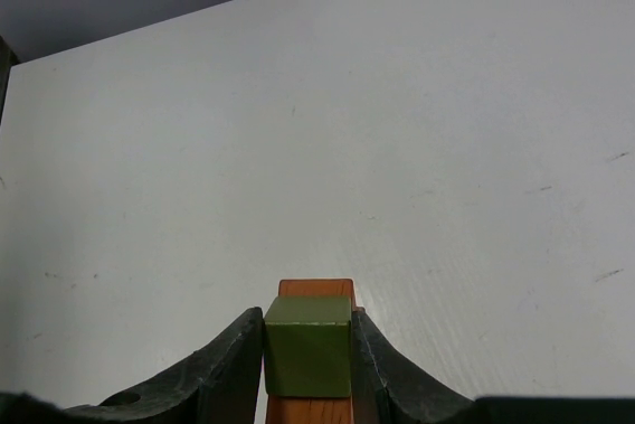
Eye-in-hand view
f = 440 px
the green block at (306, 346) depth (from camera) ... 15 centimetres.
